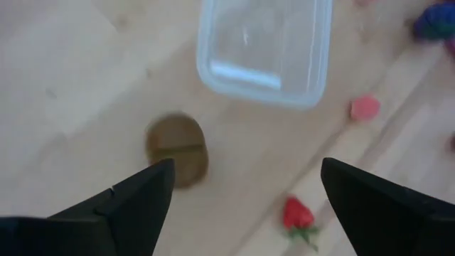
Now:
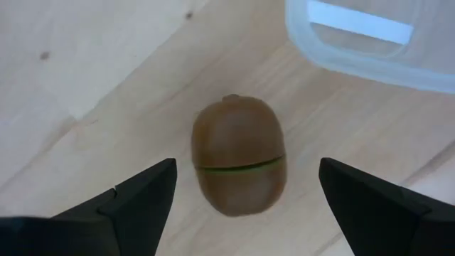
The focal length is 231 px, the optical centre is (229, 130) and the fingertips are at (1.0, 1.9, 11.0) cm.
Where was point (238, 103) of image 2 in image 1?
[176, 119]
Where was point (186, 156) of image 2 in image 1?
[142, 159]
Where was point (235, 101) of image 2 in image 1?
[174, 118]
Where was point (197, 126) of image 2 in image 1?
[149, 136]
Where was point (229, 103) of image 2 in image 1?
[171, 119]
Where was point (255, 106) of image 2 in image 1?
[187, 120]
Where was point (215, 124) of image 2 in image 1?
[162, 133]
